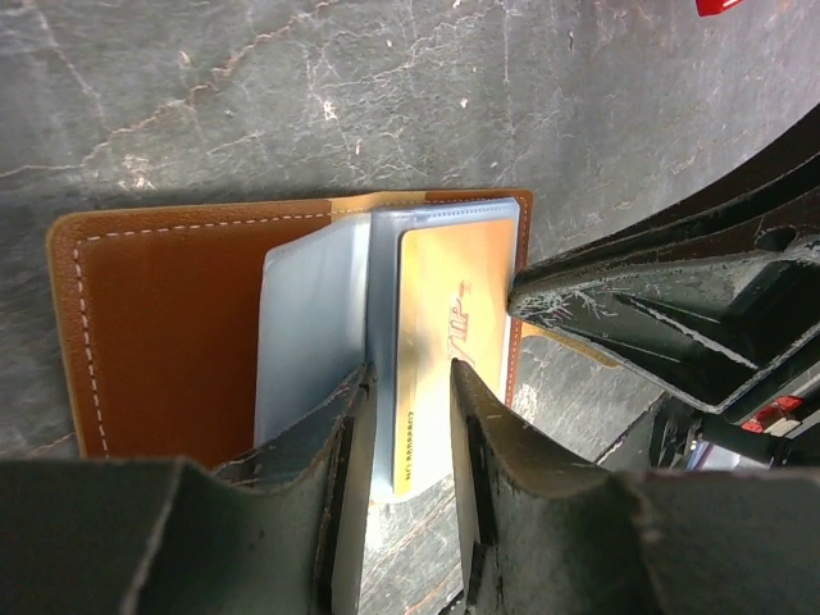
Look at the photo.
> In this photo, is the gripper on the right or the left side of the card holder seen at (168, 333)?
Right
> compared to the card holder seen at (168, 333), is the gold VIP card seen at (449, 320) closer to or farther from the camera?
Farther
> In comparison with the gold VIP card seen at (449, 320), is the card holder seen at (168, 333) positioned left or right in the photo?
Left
